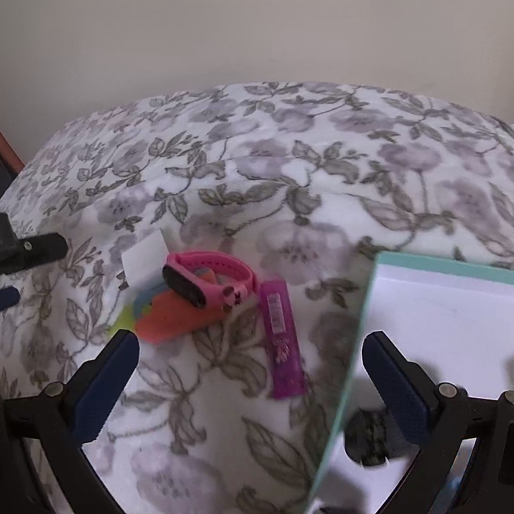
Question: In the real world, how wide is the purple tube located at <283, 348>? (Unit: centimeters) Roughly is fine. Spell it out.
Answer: Two centimetres.

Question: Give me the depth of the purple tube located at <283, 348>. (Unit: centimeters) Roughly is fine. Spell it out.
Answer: Sixteen centimetres.

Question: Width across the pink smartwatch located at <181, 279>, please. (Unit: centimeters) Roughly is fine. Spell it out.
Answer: Six centimetres.

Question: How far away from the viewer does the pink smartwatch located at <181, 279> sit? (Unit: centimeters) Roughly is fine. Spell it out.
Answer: Seventeen centimetres.

